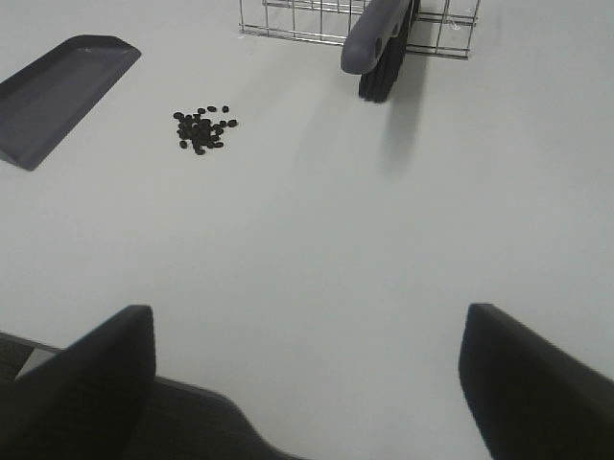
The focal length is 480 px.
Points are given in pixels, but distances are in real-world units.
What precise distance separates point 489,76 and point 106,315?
1.562 ft

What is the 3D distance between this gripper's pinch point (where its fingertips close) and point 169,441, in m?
0.245

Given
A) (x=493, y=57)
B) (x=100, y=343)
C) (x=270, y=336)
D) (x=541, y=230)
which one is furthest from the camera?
(x=493, y=57)

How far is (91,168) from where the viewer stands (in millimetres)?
491

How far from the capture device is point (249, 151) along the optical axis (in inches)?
19.58

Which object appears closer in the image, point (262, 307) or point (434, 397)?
point (434, 397)

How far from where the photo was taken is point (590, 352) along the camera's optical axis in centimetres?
35.0

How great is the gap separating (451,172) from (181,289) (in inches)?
10.76

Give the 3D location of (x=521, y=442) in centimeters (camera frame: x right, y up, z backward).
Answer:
(4.1, -4.4, -9.3)

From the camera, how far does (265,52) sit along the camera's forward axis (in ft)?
2.014

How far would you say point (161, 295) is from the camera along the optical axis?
39.4 centimetres

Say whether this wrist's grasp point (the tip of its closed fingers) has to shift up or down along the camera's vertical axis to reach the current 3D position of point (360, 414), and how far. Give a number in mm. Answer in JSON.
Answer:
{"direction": "down", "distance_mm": 106}

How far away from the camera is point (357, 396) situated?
33.7 centimetres

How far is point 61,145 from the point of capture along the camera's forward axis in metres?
0.514

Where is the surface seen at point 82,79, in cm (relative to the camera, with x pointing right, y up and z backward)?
(-27.3, 16.3, -58.7)

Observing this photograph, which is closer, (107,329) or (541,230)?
(107,329)

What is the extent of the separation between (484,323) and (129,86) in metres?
0.559

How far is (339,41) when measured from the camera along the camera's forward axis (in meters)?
0.622

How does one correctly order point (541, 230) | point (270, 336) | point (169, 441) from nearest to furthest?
point (169, 441) < point (270, 336) < point (541, 230)

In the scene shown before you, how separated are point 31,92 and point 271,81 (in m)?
0.283

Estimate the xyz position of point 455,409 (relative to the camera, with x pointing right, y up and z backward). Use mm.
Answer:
(101, -133, -329)

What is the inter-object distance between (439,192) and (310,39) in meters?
0.298

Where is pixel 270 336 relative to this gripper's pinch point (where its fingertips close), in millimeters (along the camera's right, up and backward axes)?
(-29, -63, -247)

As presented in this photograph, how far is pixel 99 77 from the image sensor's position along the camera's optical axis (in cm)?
58.7

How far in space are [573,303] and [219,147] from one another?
0.353m

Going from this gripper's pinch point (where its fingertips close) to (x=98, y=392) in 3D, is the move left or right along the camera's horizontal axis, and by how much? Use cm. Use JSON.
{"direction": "left", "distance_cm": 3.9}
